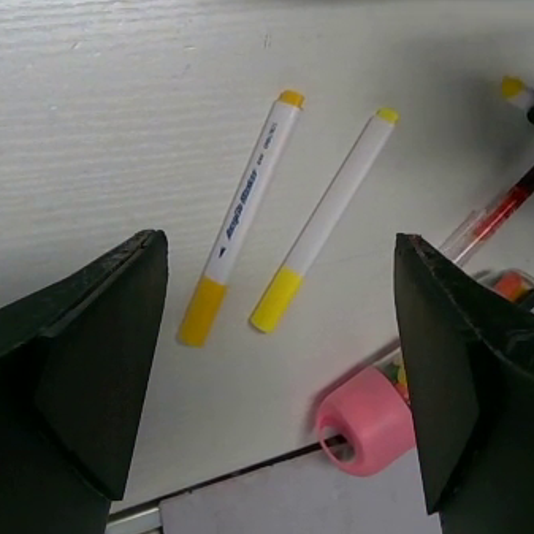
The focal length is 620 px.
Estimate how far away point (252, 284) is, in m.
0.29
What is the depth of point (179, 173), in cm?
27.2
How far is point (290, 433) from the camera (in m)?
0.31
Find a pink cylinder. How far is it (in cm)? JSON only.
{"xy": [366, 409], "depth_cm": 28.7}
